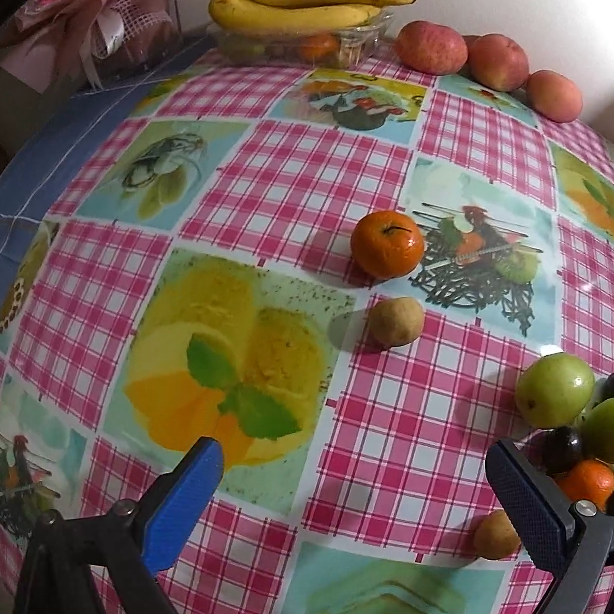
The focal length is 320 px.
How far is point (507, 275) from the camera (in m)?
0.178
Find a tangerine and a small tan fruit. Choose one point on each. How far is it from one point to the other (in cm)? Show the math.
Tangerine: pixel (386, 242), depth ~ 14.4 cm
Small tan fruit: pixel (394, 321), depth ~ 14.1 cm
Gap across the image ~ 3.8 cm
Depth gap = 14.4 - 14.1 = 0.3 cm
Straight-line distance = sqrt(gap across the image**2 + depth gap**2) = sqrt(3.8**2 + 0.3**2) = 3.8 cm
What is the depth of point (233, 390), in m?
0.146
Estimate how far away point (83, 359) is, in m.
0.139
